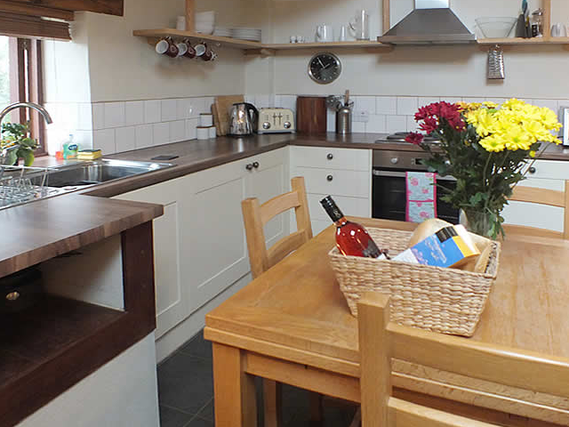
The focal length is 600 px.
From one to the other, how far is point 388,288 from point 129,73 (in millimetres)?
2418

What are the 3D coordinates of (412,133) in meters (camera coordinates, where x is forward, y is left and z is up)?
(1.60, -0.34, 0.21)

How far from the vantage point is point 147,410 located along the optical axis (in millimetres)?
1928

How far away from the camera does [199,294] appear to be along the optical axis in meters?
2.94

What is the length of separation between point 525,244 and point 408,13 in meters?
2.69

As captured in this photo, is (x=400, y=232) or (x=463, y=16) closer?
(x=400, y=232)

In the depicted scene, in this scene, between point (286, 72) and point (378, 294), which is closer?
point (378, 294)

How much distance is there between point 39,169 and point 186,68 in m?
1.72

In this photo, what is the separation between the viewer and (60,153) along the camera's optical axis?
9.45 ft

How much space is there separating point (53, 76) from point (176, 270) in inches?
45.0

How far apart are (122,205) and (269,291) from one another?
68cm

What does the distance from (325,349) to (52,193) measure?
1326 millimetres

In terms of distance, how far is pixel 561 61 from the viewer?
12.5ft

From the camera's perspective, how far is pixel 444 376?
40.9 inches

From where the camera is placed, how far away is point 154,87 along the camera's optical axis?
11.2 ft

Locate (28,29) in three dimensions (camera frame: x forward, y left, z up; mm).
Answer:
(2591, 1083, 778)

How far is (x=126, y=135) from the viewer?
3.22 metres

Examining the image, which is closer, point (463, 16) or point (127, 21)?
point (127, 21)

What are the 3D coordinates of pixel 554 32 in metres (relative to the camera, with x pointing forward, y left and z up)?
(3.72, -1.67, 1.12)

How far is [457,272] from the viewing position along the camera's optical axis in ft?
3.60

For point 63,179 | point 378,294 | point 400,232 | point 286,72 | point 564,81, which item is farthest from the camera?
point 286,72

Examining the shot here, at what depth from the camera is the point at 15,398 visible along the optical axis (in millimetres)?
1445

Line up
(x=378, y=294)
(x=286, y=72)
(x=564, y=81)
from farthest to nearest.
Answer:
(x=286, y=72) → (x=564, y=81) → (x=378, y=294)
